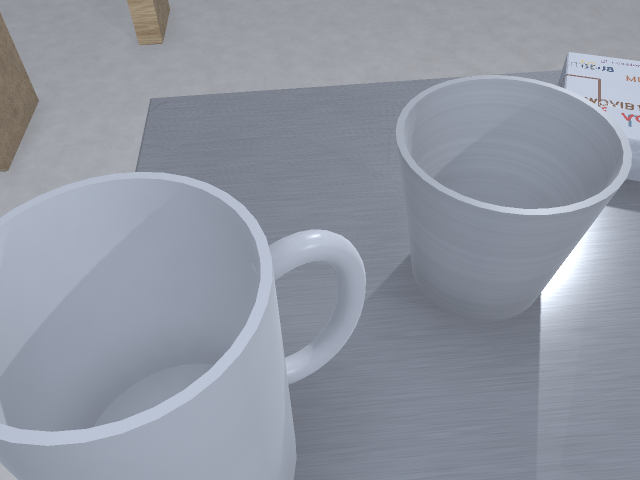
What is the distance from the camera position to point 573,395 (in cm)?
24.1

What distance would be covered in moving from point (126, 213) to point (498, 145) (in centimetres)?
17.6

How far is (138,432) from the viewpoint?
0.12 meters

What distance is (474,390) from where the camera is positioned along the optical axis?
0.799 ft

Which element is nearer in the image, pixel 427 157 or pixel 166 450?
pixel 166 450

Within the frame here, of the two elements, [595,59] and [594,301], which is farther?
[595,59]

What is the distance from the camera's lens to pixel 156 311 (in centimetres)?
22.2

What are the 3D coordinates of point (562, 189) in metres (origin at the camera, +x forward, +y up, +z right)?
(0.263, 0.023, 0.109)

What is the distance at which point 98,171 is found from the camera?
1635mm

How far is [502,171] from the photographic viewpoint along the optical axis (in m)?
0.28

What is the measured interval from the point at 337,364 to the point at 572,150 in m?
0.14

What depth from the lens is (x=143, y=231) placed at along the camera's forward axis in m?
0.19

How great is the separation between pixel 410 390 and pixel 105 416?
12.5 cm

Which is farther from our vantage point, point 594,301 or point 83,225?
point 594,301

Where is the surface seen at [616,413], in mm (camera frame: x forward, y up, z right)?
(235, -70, 119)

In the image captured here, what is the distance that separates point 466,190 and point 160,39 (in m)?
2.05

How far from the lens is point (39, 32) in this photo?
2210 millimetres
